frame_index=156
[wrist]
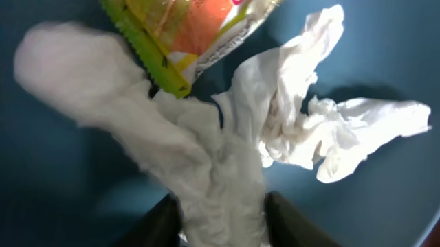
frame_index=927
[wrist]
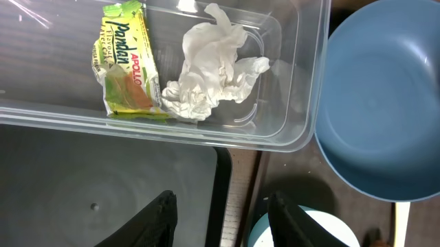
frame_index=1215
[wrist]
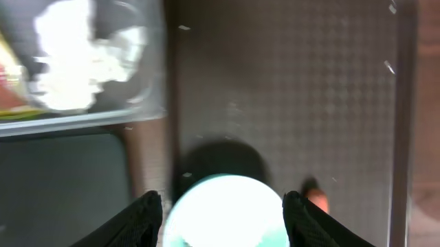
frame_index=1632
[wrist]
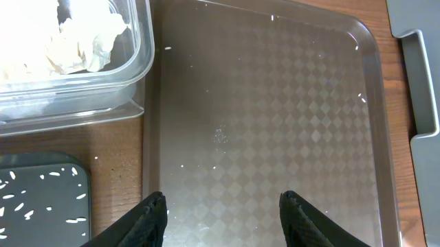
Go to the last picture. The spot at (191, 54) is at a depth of 9.1 inches.
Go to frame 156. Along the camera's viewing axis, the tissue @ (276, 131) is 3.5 inches out.
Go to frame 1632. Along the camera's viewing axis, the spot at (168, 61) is 8.7 inches out.
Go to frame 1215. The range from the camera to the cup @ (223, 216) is 10.0 inches.
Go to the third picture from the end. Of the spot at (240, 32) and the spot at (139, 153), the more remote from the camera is the spot at (139, 153).
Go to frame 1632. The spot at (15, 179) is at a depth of 6.7 inches.
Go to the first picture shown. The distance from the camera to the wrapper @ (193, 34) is 3.3 inches.
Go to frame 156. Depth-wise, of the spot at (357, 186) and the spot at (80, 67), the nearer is the spot at (80, 67).
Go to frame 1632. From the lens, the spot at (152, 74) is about 8.5 inches away.
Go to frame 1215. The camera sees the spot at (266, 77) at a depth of 10.1 inches.
